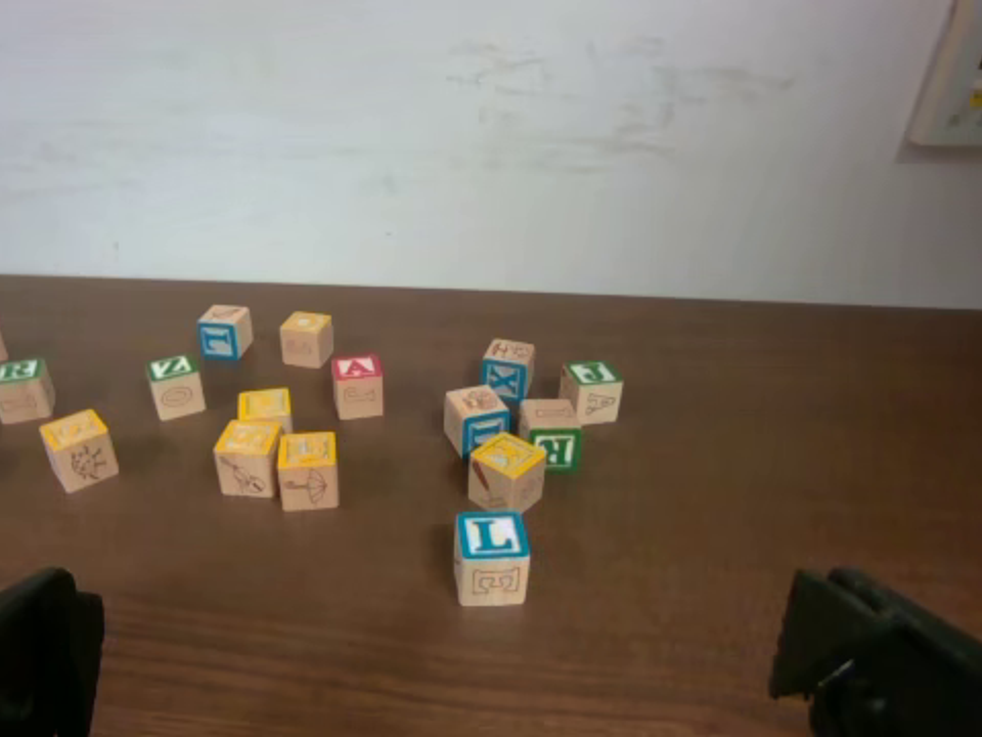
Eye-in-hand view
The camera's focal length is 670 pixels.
Operator question: is the cube seen at (305, 453) to the gripper's left in this view?
Answer: yep
For alignment with the plain wooden block seen at (246, 443), what lateral step should the arm take?
Answer: The sideways correction needed to align the end effector with the plain wooden block seen at (246, 443) is 9.0cm left.
In gripper-forward terms, how far away is the cube seen at (305, 453) from the tips?
Answer: The axial distance from the jaws to the cube seen at (305, 453) is 23.5cm.
